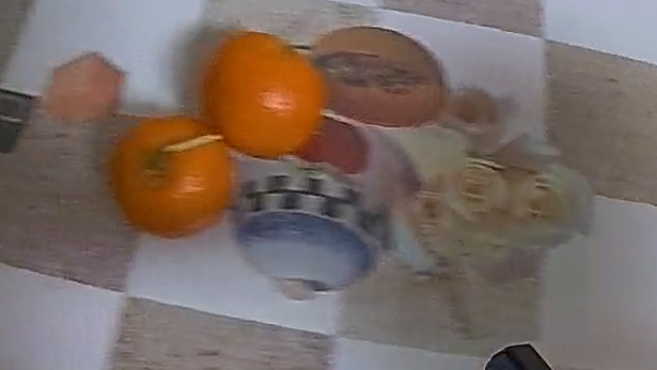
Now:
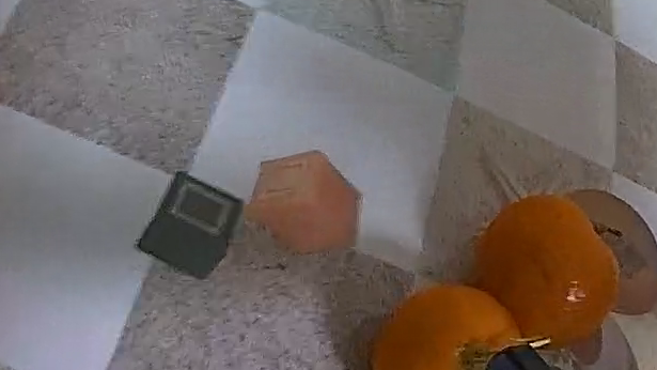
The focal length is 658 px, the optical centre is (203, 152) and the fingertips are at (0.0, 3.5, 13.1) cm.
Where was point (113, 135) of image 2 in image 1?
out of view
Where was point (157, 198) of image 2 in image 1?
out of view
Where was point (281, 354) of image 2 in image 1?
[65, 195]
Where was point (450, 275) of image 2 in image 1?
[187, 115]
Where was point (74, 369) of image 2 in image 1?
out of view
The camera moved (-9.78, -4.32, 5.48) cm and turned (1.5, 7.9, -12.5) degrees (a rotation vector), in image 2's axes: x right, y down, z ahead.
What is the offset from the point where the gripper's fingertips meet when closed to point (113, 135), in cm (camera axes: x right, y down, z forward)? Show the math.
In image 1: out of view, so can't triangulate
Depth ~ 17.3 cm
Right of the camera = (x - centre x) * depth / focal length = (113 - 203) * 17.3 / 658 = -2.4 cm
Down from the camera = (y - centre y) * depth / focal length = (135 - 152) * 17.3 / 658 = -0.4 cm
From the fingertips = (right, down, depth) - fingertips = (-2.4, -0.4, 17.3) - (0.0, 3.5, 13.1) = (-2.4, -3.9, 4.2) cm
Is that point where the fingertips would close? no
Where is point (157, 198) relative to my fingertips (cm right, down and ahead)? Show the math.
In image 1: out of view, so can't triangulate
Depth ~ 16.7 cm
Right of the camera = (x - centre x) * depth / focal length = (157 - 203) * 16.7 / 658 = -1.2 cm
Down from the camera = (y - centre y) * depth / focal length = (198 - 152) * 16.7 / 658 = 1.2 cm
From the fingertips = (right, down, depth) - fingertips = (-1.2, 1.2, 16.7) - (0.0, 3.5, 13.1) = (-1.2, -2.3, 3.6) cm
Is that point where the fingertips would close? no
